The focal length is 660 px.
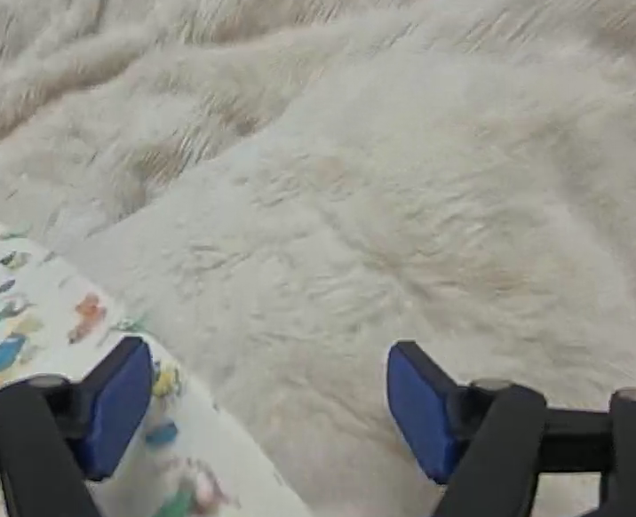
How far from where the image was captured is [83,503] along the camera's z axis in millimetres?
66

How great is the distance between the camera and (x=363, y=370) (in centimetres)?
20.9

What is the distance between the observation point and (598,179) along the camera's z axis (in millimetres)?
259

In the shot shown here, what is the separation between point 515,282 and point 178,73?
23.9 centimetres

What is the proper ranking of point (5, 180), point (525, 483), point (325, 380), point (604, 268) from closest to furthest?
point (525, 483) < point (325, 380) < point (604, 268) < point (5, 180)

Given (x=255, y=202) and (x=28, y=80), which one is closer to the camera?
(x=255, y=202)

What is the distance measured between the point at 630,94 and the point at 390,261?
0.466 feet

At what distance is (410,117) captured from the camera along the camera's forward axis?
0.272m

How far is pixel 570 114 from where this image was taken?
267 millimetres

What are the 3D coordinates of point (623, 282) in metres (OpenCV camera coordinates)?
(0.122, 0.011, 0.246)

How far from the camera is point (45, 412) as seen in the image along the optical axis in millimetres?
87

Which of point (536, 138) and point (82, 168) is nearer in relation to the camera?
point (536, 138)

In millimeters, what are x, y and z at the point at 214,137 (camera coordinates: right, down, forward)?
(-56, -66, 354)

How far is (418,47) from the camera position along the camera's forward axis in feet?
1.044

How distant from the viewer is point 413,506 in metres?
0.181

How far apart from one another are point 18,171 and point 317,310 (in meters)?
0.228

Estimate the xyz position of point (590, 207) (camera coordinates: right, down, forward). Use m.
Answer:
(0.111, -0.019, 0.254)

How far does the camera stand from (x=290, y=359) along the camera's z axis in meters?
0.211

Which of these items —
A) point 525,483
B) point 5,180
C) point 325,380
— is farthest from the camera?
point 5,180

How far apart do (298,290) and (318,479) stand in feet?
0.221

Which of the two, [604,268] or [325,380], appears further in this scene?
[604,268]

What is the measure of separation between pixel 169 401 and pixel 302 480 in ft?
0.157

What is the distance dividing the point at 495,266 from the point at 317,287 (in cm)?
6.4
